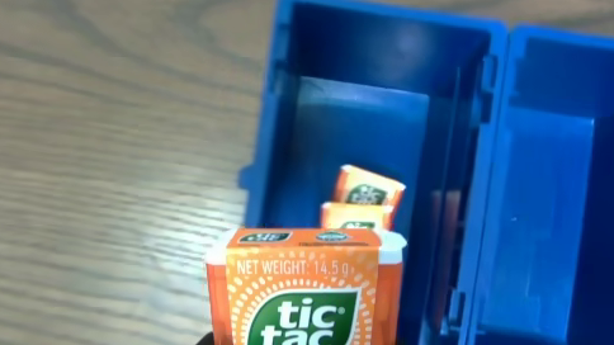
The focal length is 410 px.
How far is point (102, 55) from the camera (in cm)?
26.3
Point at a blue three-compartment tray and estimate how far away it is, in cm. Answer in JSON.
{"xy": [535, 124], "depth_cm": 24.9}
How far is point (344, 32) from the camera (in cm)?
19.4
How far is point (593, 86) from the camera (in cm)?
20.7
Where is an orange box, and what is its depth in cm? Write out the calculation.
Location: (303, 283)
Edge pixels: (215, 332), (395, 332)
Span in pixels = 395 - 215 = 180 px
Real span ≈ 3.1 cm
Distance = focal length * real span / span in pixels = 410 * 3.1 / 180 = 7.1 cm
